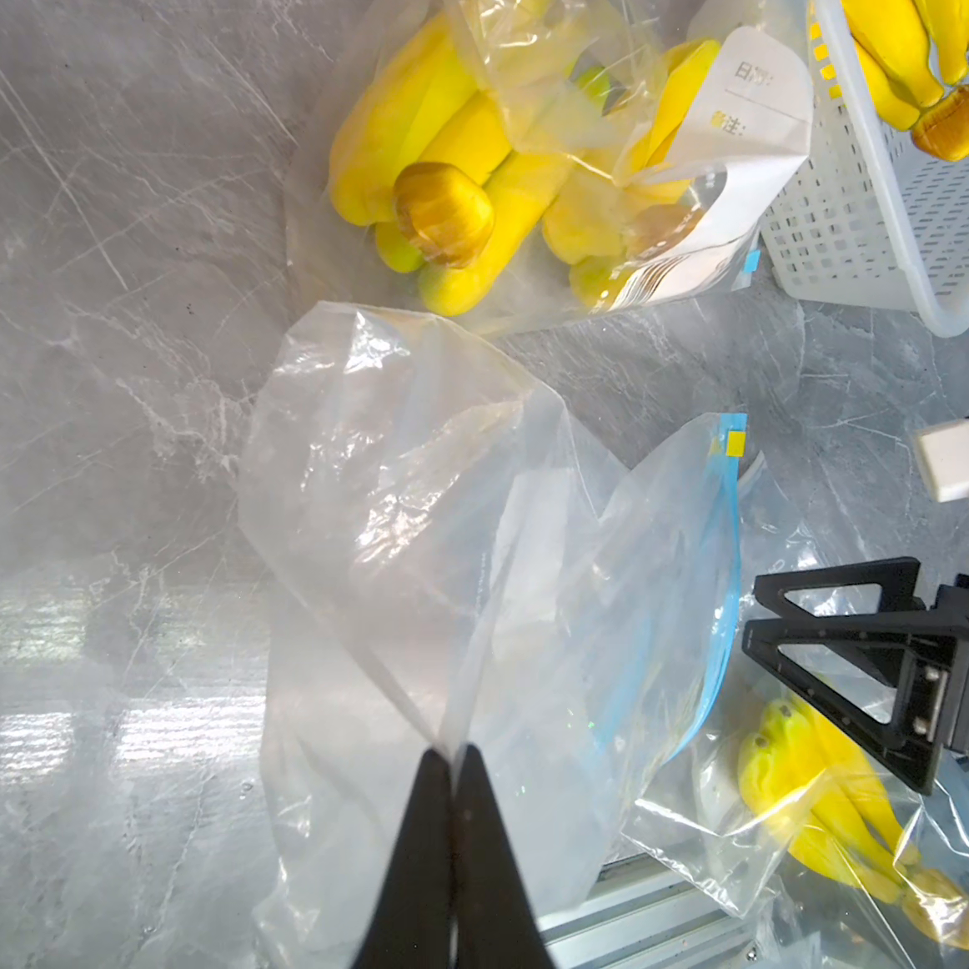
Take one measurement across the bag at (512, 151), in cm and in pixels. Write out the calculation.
Real size ≈ 21.5 cm
Opposite edges: (296, 151), (807, 151)
Size in the image = 807 − 296 = 511 px
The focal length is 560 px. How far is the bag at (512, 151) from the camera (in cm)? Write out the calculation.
Depth = focal length × real size / size in the image = 560 × 21.5 / 511 = 23.6 cm
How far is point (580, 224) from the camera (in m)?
0.24
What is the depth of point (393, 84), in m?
0.24
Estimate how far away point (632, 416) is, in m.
0.36
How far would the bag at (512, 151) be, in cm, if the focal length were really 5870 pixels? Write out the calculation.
Depth = focal length × real size / size in the image = 5870 × 21.5 / 511 = 247.0 cm
